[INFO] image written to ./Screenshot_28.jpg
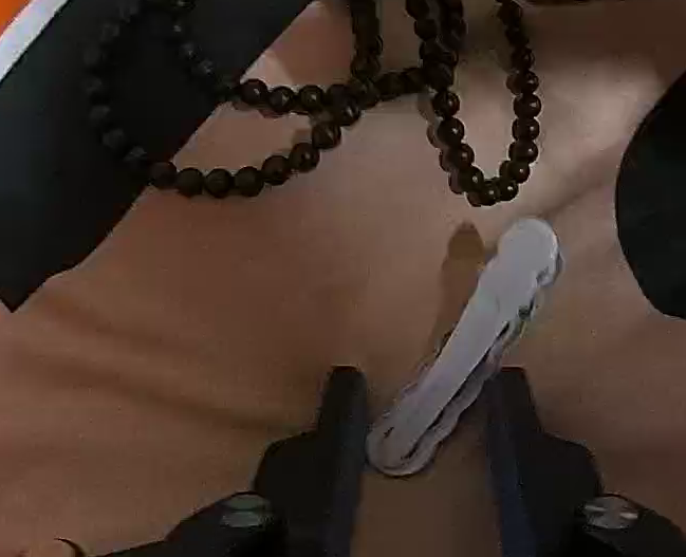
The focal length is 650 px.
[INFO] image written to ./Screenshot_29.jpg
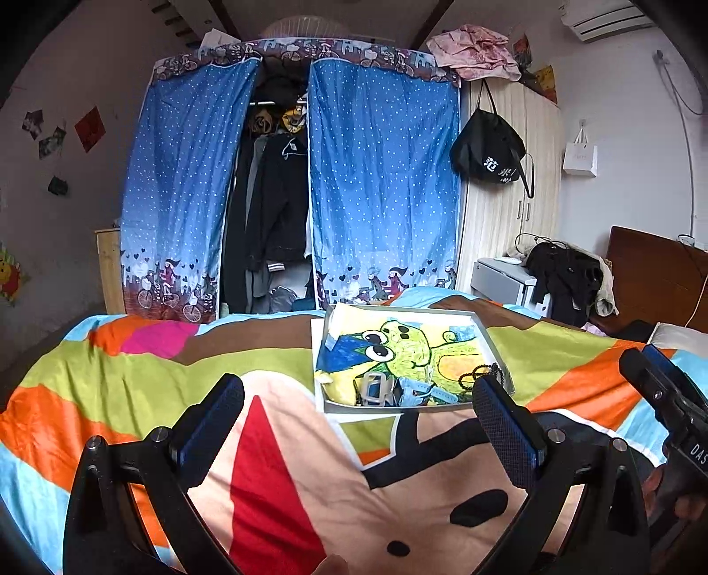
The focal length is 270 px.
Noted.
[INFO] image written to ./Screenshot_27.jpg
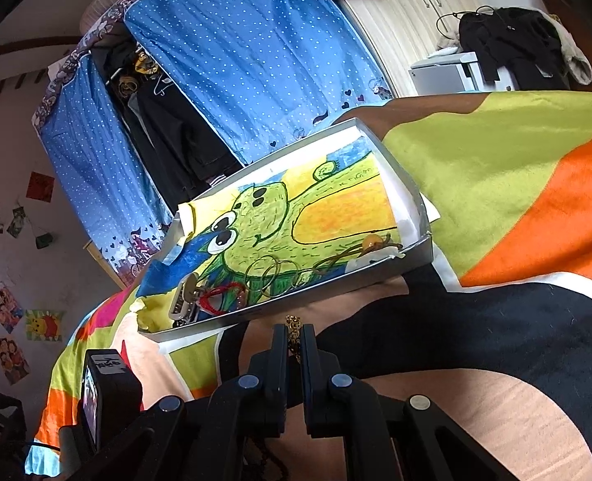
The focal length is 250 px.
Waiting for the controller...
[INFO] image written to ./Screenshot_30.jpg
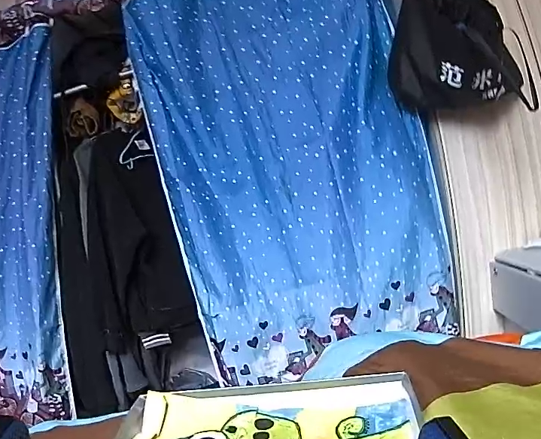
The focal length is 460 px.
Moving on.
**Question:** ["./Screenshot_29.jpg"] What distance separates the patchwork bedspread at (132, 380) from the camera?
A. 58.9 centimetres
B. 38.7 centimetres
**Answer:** B

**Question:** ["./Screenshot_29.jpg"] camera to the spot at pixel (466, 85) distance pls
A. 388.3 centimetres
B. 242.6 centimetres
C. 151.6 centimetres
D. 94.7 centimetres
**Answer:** D

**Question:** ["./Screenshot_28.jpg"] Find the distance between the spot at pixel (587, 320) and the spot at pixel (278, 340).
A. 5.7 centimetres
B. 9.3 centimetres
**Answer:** A

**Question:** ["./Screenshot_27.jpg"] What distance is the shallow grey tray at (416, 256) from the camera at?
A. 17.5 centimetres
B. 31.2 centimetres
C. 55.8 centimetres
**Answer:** A

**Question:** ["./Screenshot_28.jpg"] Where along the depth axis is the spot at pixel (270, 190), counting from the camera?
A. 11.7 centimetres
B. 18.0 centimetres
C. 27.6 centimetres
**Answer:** A

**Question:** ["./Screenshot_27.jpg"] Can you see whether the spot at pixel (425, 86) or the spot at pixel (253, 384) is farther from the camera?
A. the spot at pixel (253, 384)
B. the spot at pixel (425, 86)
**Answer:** B

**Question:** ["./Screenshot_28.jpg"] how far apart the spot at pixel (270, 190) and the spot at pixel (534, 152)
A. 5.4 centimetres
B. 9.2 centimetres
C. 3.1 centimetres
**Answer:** A

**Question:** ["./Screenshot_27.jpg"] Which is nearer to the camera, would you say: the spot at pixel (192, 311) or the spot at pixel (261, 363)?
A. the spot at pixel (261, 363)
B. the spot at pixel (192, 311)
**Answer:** A

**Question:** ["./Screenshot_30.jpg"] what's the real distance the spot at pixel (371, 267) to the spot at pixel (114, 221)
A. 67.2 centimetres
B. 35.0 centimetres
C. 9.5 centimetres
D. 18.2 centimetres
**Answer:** A

